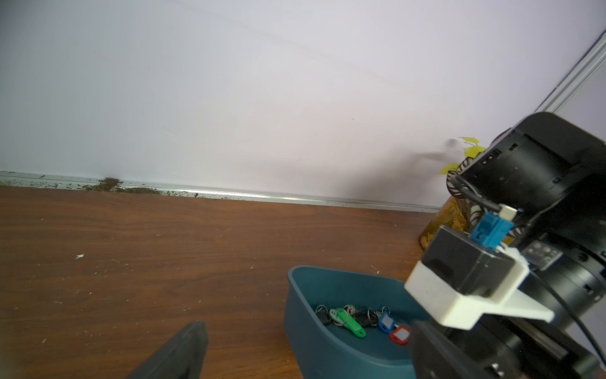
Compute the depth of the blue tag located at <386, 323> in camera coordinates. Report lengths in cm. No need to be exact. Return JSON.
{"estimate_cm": 32}

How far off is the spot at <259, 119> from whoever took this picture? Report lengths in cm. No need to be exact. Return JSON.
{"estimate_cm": 42}

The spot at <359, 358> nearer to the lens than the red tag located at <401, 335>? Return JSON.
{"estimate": true}

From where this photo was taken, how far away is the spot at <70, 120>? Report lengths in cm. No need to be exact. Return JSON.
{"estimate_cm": 35}

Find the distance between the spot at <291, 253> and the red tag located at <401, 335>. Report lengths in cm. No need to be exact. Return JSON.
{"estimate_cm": 22}

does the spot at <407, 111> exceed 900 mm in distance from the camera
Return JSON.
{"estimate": false}

